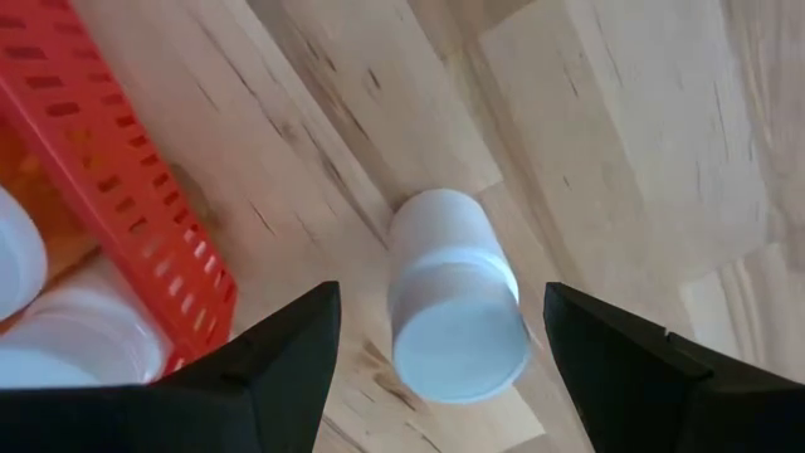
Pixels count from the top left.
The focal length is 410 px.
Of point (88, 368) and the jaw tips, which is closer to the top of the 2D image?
The jaw tips are nearer the top of the 2D image than point (88, 368).
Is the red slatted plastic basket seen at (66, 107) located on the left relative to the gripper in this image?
yes
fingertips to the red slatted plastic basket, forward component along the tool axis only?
12 millimetres along the approach axis.
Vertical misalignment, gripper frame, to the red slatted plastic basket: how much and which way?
The red slatted plastic basket is 48 millimetres up.
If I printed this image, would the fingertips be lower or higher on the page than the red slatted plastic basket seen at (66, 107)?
In the image, the fingertips appear lower than the red slatted plastic basket seen at (66, 107).
